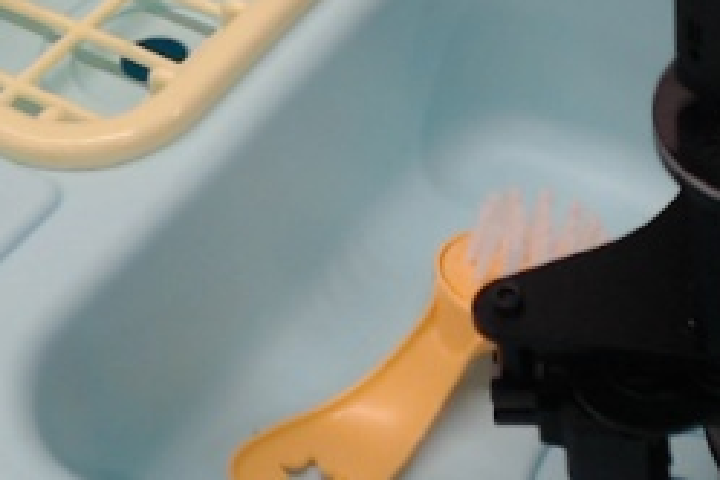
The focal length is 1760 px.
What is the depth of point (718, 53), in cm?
24.5
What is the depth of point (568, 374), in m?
0.300
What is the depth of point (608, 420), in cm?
29.5
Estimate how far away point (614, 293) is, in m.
0.294
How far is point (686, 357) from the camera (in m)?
0.285
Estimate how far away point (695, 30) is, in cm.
24.7
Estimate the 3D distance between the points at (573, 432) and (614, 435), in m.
0.007
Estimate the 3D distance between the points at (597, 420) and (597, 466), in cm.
1.2
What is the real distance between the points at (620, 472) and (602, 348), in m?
0.028
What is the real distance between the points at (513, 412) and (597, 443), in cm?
1.8
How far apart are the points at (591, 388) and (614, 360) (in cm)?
0.6
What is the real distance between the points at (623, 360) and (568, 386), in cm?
1.1
